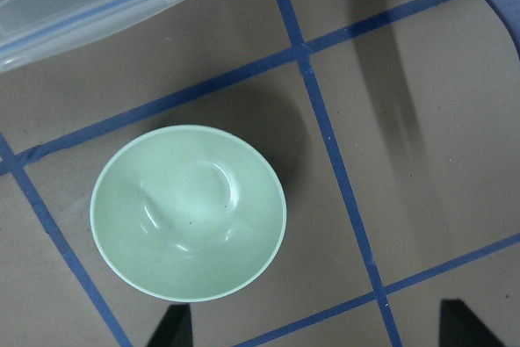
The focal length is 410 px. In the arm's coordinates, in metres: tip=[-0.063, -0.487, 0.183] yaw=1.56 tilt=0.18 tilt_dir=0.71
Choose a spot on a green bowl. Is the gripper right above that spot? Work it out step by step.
Green bowl: at (188, 213)
Where the gripper would land: (276, 198)
Error right in the image ≈ -0.069 m
Error up in the image ≈ -0.026 m
Image right, in the arm's axes = (cos(yaw), sin(yaw)) = (cos(1.56), sin(1.56)) = (0.011, 1.000)
Image up, in the arm's axes = (-sin(yaw), cos(yaw)) = (-1.000, 0.011)
Move = error right × image right + error up × image up = -0.069 × (0.011, 1.000) + (-0.026) × (-1.000, 0.011) = (0.025, -0.069) m
New position = tip + move = (-0.063, -0.487) + (0.025, -0.069) = (-0.038, -0.556) m
Length of the move = √(0.025² + (-0.069)²) = 0.073 m
Lined up (within 0.02 m)? 0.073 ≥ 0.02, so no
